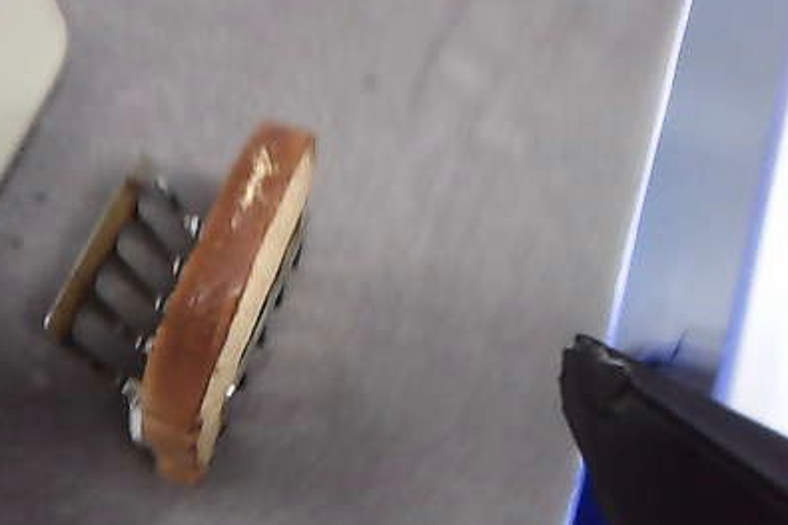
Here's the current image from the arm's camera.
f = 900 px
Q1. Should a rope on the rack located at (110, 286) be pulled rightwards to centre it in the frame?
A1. yes

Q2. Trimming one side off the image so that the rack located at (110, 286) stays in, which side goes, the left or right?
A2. right

